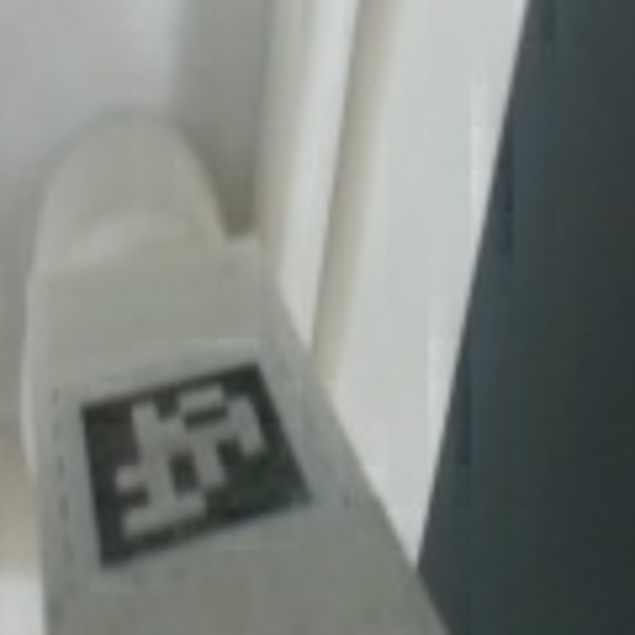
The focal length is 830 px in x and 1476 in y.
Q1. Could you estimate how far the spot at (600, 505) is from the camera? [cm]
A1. That's 19.4 centimetres.

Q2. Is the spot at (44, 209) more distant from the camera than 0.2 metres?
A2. no

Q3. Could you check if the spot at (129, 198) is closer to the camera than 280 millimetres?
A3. yes

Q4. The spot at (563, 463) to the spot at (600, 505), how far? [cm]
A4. About 1.3 centimetres apart.

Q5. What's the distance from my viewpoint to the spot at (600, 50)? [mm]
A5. 166 millimetres, roughly.

